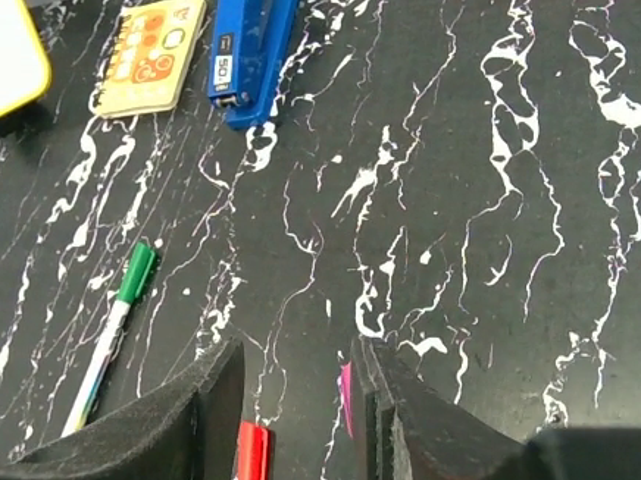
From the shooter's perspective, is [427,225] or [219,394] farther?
[427,225]

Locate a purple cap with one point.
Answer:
(346,397)

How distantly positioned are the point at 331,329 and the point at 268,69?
0.631 ft

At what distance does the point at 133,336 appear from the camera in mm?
371

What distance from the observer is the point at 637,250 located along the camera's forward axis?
259 millimetres

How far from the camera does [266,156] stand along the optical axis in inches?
15.06

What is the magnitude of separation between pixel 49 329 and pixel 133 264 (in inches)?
3.49

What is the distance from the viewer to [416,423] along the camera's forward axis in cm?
8.4

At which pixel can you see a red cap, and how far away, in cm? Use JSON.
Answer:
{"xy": [250, 464], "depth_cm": 28.8}

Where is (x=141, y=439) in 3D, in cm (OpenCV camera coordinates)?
(-2.4, 2.7, 7.7)

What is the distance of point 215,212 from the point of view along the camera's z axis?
38.2 centimetres

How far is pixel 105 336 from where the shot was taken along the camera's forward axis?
0.37 meters

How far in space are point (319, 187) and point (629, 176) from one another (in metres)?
0.17

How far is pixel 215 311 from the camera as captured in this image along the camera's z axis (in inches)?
13.76

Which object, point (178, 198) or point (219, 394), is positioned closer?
point (219, 394)

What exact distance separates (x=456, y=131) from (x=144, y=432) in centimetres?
28.1

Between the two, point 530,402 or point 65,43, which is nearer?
point 530,402

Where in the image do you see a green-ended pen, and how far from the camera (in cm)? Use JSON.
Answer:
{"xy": [113, 326], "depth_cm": 37.0}

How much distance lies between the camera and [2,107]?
0.50 meters

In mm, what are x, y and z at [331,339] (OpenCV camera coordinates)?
(6, 54, 308)
